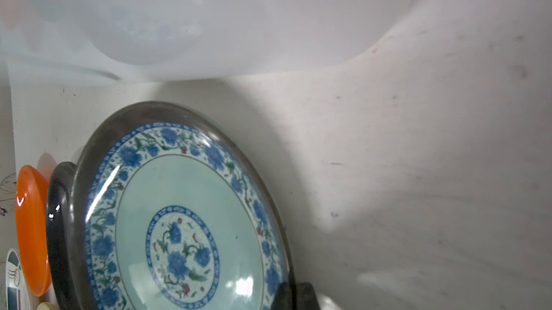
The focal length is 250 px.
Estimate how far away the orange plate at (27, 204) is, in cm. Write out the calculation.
Actual size ≈ 15.3 cm
Opposite edges: (30, 166), (35, 294)
Size in the image = √((35 − 30)² + (294 − 166)²) = 128 px
Distance = focal length × actual size ÷ size in the image = 250 × 15.3 ÷ 128 = 29.9 cm
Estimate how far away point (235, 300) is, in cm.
11.6
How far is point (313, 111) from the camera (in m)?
0.097
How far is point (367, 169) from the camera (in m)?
0.088
